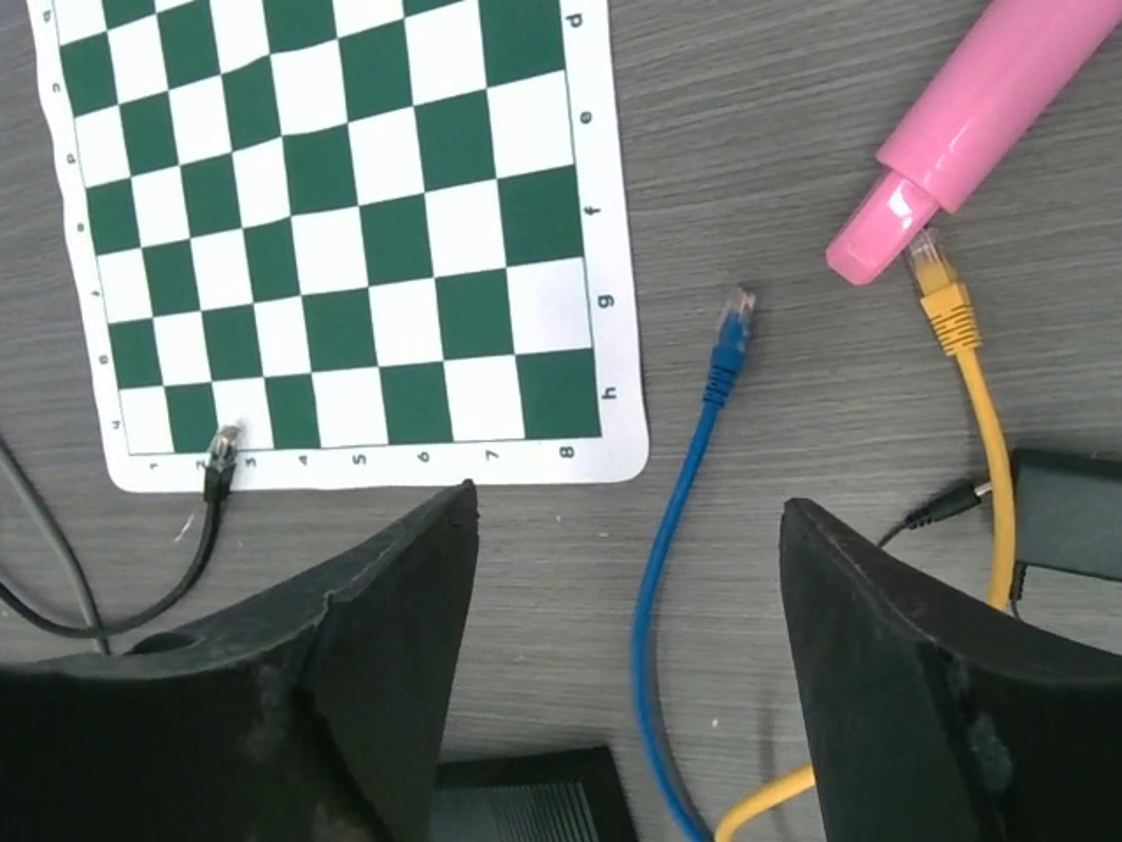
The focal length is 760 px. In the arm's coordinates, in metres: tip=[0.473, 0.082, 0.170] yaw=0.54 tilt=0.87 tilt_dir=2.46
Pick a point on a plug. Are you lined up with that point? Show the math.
Plug: pixel (1107, 513)
Where the gripper would land, going straight down: (781, 436)
Error right in the picture ≈ 0.105 m
Error up in the picture ≈ -0.017 m
Picture right, in the arm's axes = (cos(yaw), sin(yaw)) = (cos(0.54), sin(0.54)) = (0.858, 0.514)
Picture up, in the arm's axes = (-sin(yaw), cos(yaw)) = (-0.514, 0.858)
Move = error right × picture right + error up × picture up = 0.105 × (0.858, 0.514) + (-0.017) × (-0.514, 0.858) = (0.099, 0.039) m
Target = tip + move = (0.473, 0.082) + (0.099, 0.039) = (0.572, 0.121) m
Length of the move = √(0.099² + 0.039²) = 0.106 m
Lined up (within 0.02 m)? 0.106 ≥ 0.02, so no
